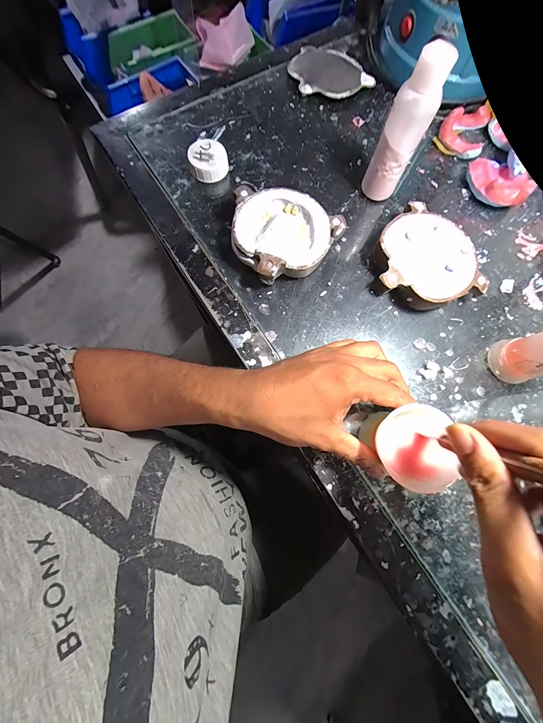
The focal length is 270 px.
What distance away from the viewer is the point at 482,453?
14.0 cm

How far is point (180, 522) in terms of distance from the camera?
24.8 cm

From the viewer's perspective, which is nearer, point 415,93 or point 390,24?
point 415,93

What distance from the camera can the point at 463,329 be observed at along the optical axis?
27.9 centimetres

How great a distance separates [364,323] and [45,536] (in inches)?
11.47

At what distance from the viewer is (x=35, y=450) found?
0.18m

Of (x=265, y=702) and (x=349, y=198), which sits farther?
(x=265, y=702)

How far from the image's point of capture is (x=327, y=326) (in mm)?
276

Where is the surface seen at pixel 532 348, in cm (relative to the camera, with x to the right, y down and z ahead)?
(22.4, -1.1, 23.1)

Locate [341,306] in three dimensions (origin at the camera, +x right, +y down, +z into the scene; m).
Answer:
(0.073, -0.058, 0.282)

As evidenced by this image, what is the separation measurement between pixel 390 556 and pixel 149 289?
3.932 feet

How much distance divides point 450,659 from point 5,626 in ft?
0.99

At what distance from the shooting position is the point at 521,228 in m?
0.31

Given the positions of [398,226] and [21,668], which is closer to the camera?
[21,668]

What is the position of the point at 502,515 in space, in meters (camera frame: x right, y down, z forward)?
(0.109, 0.073, 0.127)

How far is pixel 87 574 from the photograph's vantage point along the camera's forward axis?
16.0 cm

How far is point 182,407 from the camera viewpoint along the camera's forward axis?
9.38 inches

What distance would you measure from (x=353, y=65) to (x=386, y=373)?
1.353 ft

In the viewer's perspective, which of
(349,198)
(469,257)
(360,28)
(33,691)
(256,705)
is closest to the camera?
(33,691)

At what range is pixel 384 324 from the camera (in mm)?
278

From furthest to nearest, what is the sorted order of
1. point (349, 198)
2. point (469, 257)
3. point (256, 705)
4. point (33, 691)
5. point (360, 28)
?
point (256, 705) → point (360, 28) → point (349, 198) → point (469, 257) → point (33, 691)

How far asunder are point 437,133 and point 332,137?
0.13 meters

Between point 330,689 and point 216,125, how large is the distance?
1428mm
